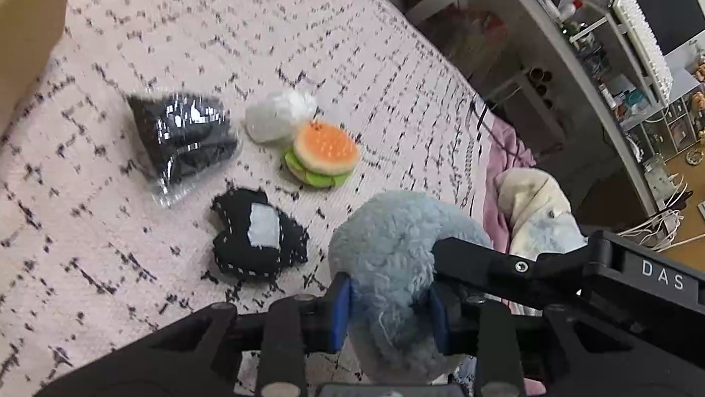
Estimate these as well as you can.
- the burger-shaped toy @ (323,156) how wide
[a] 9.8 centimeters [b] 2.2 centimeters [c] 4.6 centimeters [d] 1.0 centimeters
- c
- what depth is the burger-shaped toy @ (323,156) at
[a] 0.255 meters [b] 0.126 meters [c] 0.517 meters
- a
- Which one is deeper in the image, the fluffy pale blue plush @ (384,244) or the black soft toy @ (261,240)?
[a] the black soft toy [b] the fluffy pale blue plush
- a
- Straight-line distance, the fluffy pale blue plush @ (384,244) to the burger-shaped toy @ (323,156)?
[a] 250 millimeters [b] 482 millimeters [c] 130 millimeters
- c
